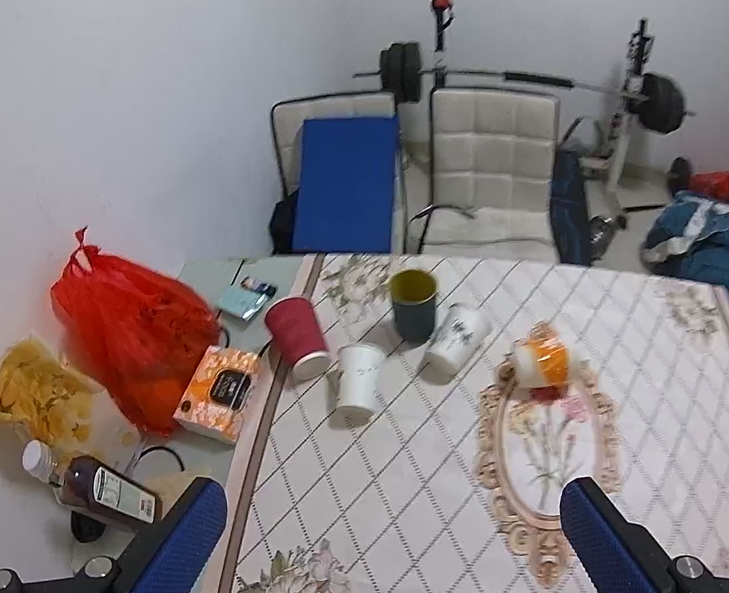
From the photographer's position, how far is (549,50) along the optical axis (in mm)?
1683

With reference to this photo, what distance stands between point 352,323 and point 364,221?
0.569 m

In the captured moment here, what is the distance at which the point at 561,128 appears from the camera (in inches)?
79.61

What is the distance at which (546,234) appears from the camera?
47.23 inches

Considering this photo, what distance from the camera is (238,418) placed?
551 mm

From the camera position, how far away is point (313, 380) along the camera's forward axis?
60.9cm

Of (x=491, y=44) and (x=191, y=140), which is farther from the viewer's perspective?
(x=491, y=44)

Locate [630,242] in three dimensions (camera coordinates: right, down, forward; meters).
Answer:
(1.322, -0.321, 1.730)

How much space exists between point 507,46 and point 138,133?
6.072 ft

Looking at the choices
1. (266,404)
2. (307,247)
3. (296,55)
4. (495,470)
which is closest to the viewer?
(495,470)

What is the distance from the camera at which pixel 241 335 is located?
694 millimetres

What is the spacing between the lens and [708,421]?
45.1 cm

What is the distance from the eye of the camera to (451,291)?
0.691 meters

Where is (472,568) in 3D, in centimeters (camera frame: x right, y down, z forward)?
(12.7, 32.1, 39.5)

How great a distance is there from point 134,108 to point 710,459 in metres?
1.147

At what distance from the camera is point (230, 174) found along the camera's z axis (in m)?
1.021

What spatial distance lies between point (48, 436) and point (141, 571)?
505 mm

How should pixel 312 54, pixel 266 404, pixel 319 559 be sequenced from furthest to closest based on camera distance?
pixel 312 54 → pixel 266 404 → pixel 319 559

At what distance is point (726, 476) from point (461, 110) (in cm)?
113.0

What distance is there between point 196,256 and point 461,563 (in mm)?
831

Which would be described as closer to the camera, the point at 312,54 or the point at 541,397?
the point at 541,397

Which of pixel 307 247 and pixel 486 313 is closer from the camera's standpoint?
pixel 486 313

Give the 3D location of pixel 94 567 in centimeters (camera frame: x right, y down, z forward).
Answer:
(-6.2, 5.6, 6.1)
